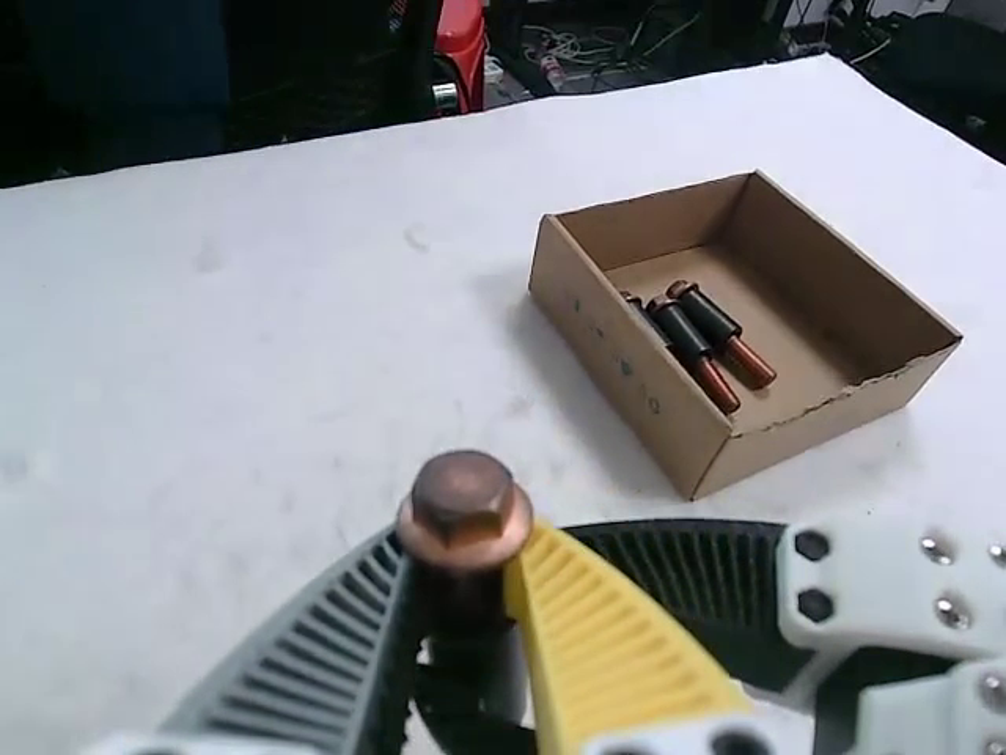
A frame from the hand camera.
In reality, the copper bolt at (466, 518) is 19 mm wide.
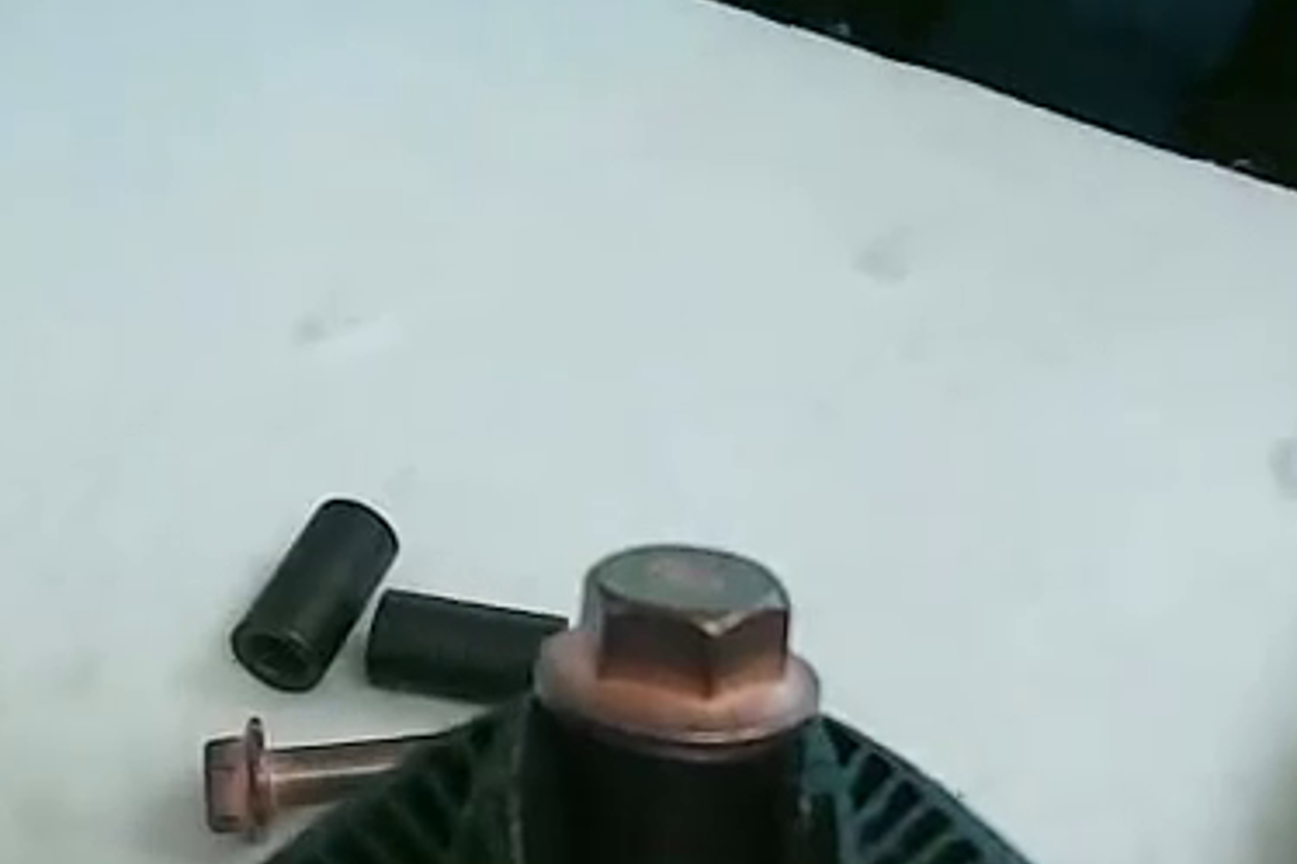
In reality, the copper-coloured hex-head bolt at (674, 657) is 20 mm wide.
